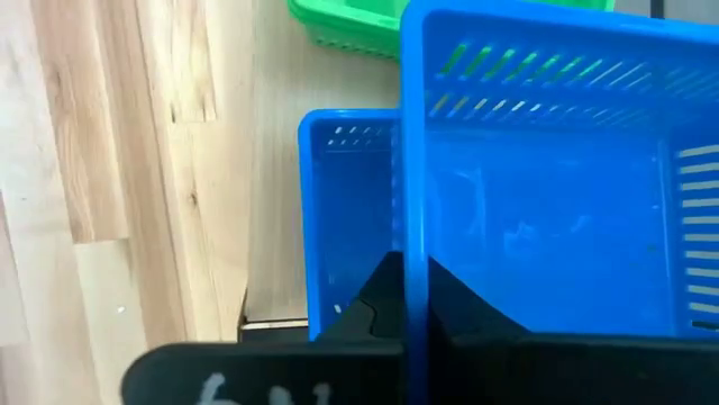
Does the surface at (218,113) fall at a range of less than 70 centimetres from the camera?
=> Yes
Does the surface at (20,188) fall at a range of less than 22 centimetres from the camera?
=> No
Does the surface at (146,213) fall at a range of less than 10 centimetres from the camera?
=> No
